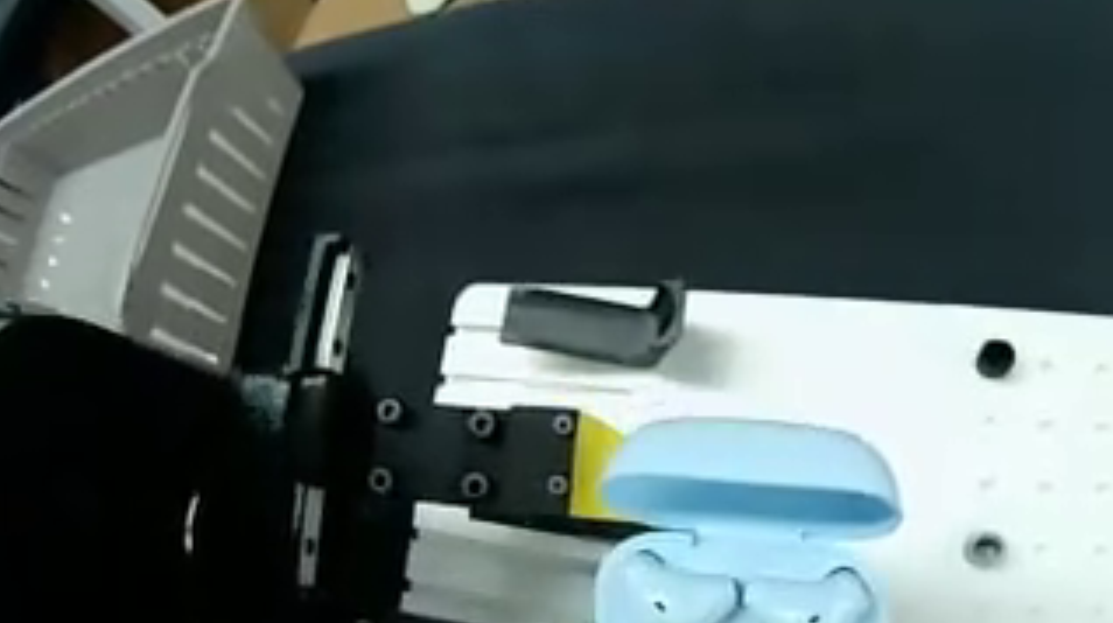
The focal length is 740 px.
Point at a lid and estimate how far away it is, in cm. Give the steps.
Position in the image: (687, 474)
Edges: (607, 468), (894, 483)
Apparent size = √((894 − 607)² + (483 − 468)²) = 287 px
Actual size ≈ 4.3 cm
Depth = focal length × actual size ÷ apparent size = 740 × 4.3 ÷ 287 = 11.1 cm
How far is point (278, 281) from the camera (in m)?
0.332
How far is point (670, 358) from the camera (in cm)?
25.5
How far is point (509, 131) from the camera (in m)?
0.315
